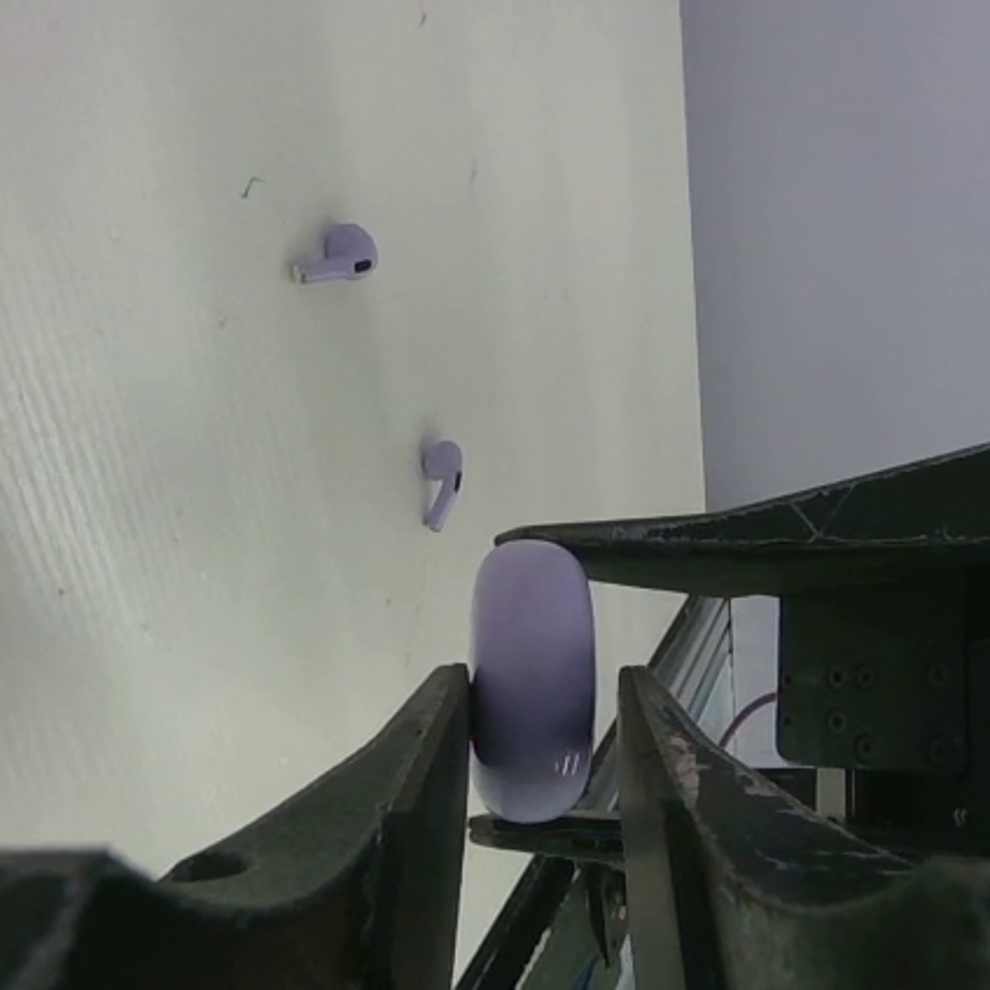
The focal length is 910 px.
Operator: how far do the fingers have to go forward to get to the lavender earbud seen at column 351, row 258
[cm] Write numbers in words.
Robot: Sixteen centimetres
Operator: Would the gripper have to move left or right to meet the lavender earbud seen at column 351, row 258?
Robot: Left
